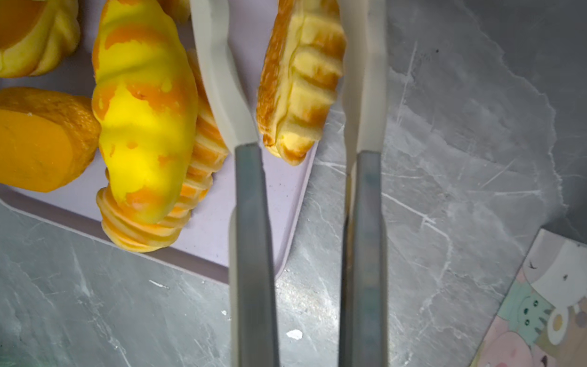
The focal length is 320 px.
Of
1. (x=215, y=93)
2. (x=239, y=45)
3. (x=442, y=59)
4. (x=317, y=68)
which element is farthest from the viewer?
(x=239, y=45)

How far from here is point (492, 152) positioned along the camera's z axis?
0.708 feet

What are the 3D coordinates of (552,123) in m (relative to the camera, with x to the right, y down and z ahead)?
(0.174, -0.037, 0.207)

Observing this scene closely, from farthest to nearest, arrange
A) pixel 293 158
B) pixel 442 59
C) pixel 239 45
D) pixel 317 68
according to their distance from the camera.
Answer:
1. pixel 239 45
2. pixel 442 59
3. pixel 293 158
4. pixel 317 68

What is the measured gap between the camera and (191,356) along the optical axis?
28.2 centimetres

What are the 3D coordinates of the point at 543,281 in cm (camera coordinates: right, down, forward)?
(16.2, 6.0, 19.4)

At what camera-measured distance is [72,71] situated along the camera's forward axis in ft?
0.864

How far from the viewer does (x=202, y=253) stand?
263mm

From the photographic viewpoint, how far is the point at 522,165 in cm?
21.3

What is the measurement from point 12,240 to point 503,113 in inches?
16.60

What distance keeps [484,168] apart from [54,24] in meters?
0.301

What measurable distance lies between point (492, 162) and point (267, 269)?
0.678 feet

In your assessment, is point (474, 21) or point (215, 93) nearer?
point (215, 93)

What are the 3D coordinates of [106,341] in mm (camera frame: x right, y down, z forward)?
(-174, 140, 297)

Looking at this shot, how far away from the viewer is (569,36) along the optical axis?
20.0 cm

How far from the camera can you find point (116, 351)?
297mm

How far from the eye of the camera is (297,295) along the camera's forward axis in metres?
0.255

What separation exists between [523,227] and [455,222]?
46 millimetres

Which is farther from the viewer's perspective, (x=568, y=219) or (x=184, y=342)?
(x=184, y=342)

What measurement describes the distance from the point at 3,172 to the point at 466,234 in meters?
0.345

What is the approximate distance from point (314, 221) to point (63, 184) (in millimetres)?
185

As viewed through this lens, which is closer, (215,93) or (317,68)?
(215,93)

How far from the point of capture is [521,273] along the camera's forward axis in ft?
0.710
